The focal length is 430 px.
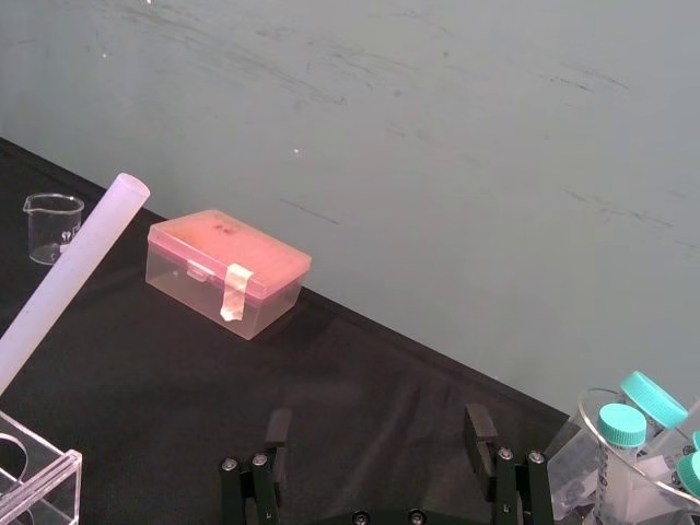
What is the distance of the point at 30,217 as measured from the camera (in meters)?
0.335

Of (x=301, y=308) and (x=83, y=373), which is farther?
(x=301, y=308)

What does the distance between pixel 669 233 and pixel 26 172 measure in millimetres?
798

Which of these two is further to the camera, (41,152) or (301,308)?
(41,152)

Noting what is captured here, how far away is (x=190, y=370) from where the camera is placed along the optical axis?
307mm

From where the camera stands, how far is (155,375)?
29.3 centimetres

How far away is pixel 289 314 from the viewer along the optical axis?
40.5 cm

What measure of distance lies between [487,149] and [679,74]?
23.2 cm

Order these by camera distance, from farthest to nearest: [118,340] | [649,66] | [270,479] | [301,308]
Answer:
[649,66] > [301,308] > [118,340] > [270,479]

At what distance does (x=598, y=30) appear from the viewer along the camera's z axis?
0.523 meters

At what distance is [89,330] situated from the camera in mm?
309

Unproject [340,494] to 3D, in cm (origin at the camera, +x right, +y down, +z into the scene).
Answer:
(-0.8, 13.7, 26.0)

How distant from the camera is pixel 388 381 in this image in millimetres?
368

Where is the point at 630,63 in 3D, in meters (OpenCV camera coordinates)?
(0.339, -0.253, 0.524)

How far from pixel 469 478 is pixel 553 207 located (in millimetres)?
432

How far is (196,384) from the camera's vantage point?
11.72 inches

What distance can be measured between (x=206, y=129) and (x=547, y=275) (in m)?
0.614

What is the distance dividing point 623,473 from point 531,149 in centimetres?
47.5

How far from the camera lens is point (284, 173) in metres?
0.730

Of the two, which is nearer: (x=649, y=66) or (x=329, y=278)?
(x=649, y=66)

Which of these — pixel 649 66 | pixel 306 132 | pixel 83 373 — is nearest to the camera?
pixel 83 373

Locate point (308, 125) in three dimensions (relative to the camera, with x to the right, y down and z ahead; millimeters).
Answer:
(-72, -231, 687)

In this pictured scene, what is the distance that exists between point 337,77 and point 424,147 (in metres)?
0.170
